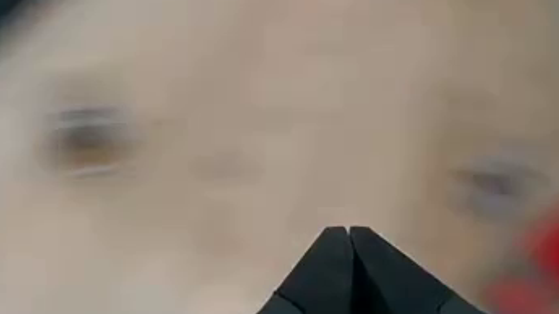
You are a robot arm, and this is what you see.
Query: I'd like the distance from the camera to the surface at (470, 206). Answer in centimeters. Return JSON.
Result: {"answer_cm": 37.5}
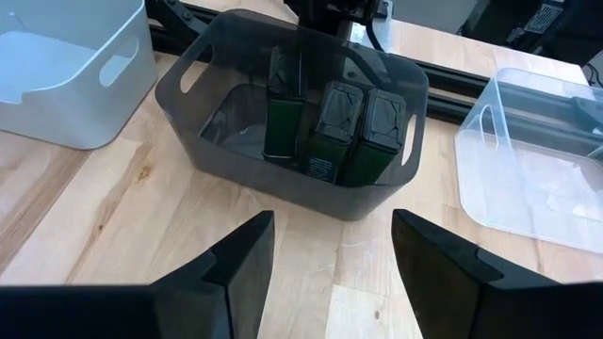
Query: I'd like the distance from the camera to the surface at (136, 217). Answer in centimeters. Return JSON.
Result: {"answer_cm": 24.8}
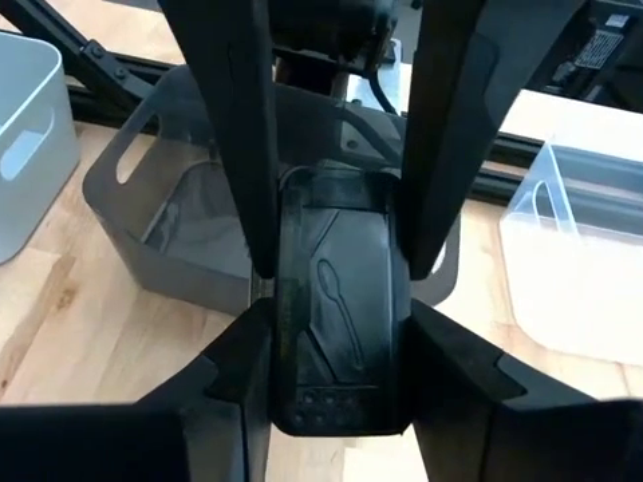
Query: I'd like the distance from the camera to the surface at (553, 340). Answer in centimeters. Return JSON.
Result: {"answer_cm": 30.4}
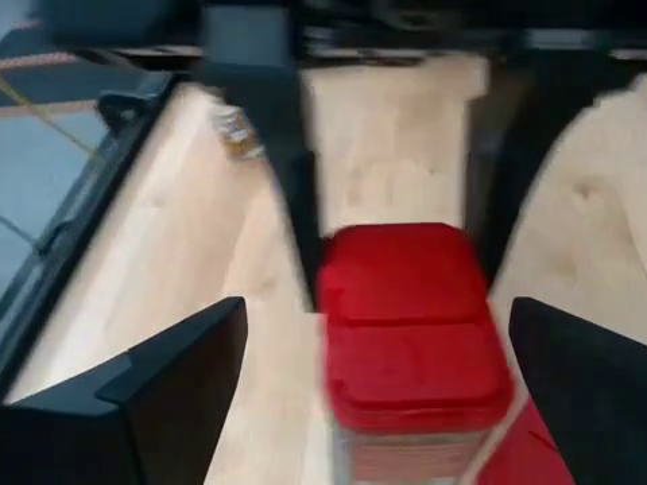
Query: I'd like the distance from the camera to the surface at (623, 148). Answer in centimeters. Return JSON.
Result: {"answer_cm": 37.8}
